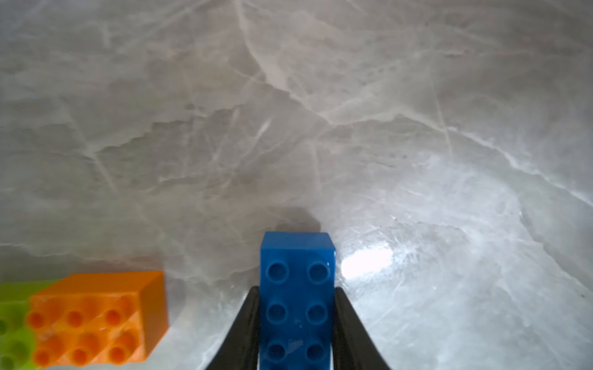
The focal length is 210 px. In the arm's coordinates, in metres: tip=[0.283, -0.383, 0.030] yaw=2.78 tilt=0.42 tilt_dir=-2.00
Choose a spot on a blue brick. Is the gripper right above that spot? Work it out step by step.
Blue brick: pixel (296, 304)
Spot straight below the gripper: (295, 300)
Error right in the image ≈ 0.000 m
Error up in the image ≈ 0.004 m
Image right, in the arm's axes = (cos(yaw), sin(yaw)) = (cos(2.78), sin(2.78)) = (-0.935, 0.354)
Image up, in the arm's axes = (-sin(yaw), cos(yaw)) = (-0.354, -0.935)
Move = error right × image right + error up × image up = 0.000 × (-0.935, 0.354) + 0.004 × (-0.354, -0.935) = (-0.001, -0.004) m
New position = tip + move = (0.283, -0.383) + (-0.001, -0.004) = (0.282, -0.387) m
Length of the move = √((-0.001)² + (-0.004)²) = 0.004 m
Lined up (within 0.02 m)? 0.004 < 0.02, so yes
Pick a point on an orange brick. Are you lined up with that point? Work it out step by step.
Orange brick: pixel (95, 317)
Spot straight below the gripper: (295, 300)
Error right in the image ≈ -0.088 m
Error up in the image ≈ -0.005 m
Image right, in the arm's axes = (cos(yaw), sin(yaw)) = (cos(2.78), sin(2.78)) = (-0.935, 0.354)
Image up, in the arm's axes = (-sin(yaw), cos(yaw)) = (-0.354, -0.935)
Move = error right × image right + error up × image up = -0.088 × (-0.935, 0.354) + (-0.005) × (-0.354, -0.935) = (0.084, -0.026) m
New position = tip + move = (0.283, -0.383) + (0.084, -0.026) = (0.367, -0.409) m
Length of the move = √(0.084² + (-0.026)²) = 0.088 m
Lined up (within 0.02 m)? 0.088 ≥ 0.02, so no
